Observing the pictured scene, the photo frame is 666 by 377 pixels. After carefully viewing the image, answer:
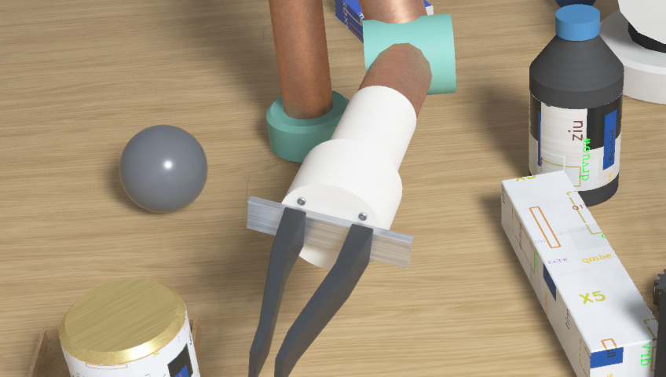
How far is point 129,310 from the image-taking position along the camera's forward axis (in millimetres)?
605

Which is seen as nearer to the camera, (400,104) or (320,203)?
(320,203)

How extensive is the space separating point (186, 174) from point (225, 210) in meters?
0.05

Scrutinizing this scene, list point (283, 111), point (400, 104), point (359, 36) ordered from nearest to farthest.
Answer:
1. point (400, 104)
2. point (283, 111)
3. point (359, 36)

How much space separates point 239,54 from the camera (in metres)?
1.10

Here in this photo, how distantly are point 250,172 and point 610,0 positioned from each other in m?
0.42

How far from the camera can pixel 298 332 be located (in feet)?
1.82

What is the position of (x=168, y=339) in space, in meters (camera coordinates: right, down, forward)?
(-0.083, 0.076, 0.588)

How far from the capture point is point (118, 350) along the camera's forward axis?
22.81 inches

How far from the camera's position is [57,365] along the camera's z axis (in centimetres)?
75.5

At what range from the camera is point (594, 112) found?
807 millimetres

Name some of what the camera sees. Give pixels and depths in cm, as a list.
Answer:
- ball (163,169): 85.2 cm

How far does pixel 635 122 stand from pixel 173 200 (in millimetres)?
374

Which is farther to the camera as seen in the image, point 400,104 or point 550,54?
point 550,54

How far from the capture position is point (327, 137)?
91.9 cm

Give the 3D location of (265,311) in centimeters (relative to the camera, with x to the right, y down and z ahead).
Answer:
(-3.3, 5.9, 56.5)

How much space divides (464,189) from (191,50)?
1.180 ft

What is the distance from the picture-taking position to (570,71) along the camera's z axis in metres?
0.80
